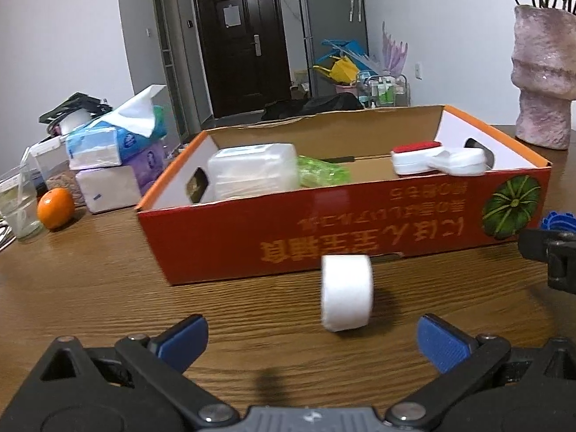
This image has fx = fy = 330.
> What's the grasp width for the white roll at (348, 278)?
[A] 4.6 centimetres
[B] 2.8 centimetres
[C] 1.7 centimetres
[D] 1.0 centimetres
[B] 2.8 centimetres
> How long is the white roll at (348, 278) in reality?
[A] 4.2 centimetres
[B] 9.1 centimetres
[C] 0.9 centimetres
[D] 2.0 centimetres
[A] 4.2 centimetres
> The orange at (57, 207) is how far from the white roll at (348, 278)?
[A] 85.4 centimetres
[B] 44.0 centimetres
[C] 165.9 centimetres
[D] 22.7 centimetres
[B] 44.0 centimetres
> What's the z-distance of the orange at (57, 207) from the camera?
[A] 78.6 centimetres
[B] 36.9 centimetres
[B] 36.9 centimetres
